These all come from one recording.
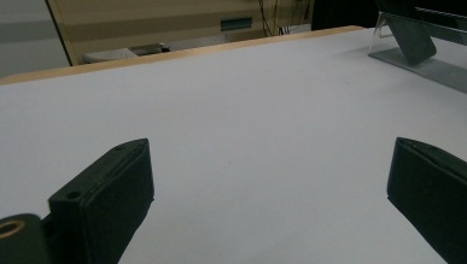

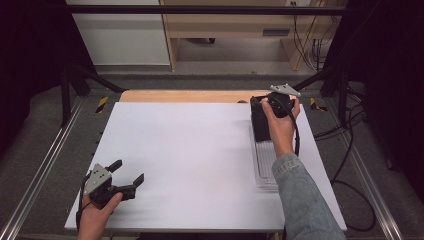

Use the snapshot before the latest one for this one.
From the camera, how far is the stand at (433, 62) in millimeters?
369 mm
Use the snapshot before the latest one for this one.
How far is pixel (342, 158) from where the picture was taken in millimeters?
236 mm
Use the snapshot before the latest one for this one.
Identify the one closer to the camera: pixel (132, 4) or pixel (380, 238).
pixel (380, 238)
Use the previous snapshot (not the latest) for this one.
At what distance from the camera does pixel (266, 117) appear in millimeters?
292 mm
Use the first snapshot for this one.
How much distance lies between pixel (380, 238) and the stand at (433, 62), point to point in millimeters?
327 mm
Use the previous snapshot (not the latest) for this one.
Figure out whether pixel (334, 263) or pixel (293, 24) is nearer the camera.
pixel (334, 263)
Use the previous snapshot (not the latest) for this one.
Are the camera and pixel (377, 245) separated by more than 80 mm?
yes
